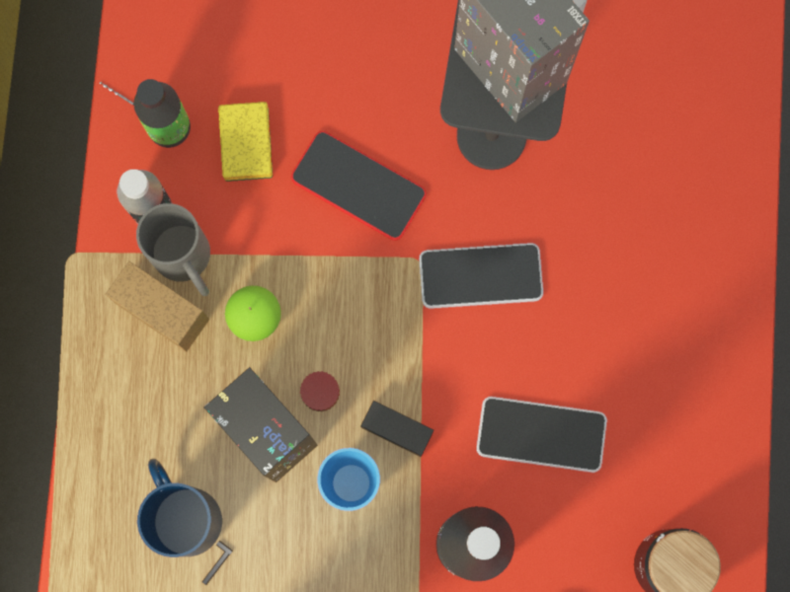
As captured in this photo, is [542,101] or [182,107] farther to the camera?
[182,107]

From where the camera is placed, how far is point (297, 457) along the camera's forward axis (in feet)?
5.509

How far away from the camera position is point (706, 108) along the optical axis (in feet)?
5.942

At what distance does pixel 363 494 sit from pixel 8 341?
98.0cm

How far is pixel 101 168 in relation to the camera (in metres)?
1.800

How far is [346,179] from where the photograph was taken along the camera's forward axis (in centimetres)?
178.9

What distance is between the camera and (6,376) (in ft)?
8.140

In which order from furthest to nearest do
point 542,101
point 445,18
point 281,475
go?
point 445,18 > point 281,475 > point 542,101

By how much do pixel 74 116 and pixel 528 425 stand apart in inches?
45.71

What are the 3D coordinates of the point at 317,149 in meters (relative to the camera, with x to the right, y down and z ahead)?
(-0.092, -0.174, 1.795)

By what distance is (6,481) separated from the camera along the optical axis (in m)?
2.452

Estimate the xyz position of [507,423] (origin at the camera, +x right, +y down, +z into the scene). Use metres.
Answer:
(0.129, 0.147, 1.740)

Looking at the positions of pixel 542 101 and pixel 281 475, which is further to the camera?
pixel 281 475

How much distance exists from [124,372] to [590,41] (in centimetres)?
67.9

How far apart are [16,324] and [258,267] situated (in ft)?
2.811

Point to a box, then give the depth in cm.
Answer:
[520, 47], 131.0 cm

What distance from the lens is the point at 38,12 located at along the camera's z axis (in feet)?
8.481

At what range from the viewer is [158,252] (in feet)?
5.834
